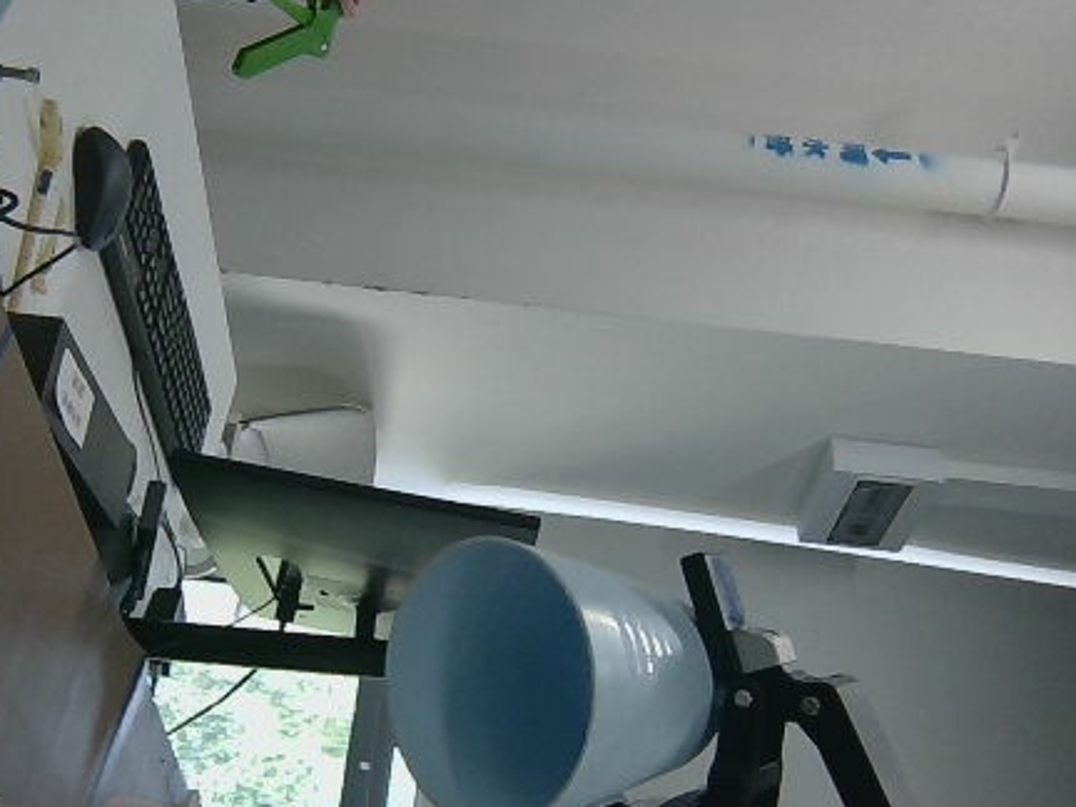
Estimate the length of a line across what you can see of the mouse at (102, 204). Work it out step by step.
Actual span ≈ 10.1 cm
Edges: (102, 130), (102, 245)
Span in pixels = 245 − 130 = 115 px
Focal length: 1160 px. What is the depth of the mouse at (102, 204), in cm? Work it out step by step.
Depth = focal length × actual span ÷ span in pixels = 1160 × 10.1 ÷ 115 = 101.9 cm
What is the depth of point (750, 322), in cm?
230.9
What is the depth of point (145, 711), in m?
1.087
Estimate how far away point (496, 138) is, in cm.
242.3
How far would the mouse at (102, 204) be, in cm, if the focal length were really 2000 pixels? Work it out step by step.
Depth = focal length × actual span ÷ span in pixels = 2000 × 10.1 ÷ 115 = 175.7 cm
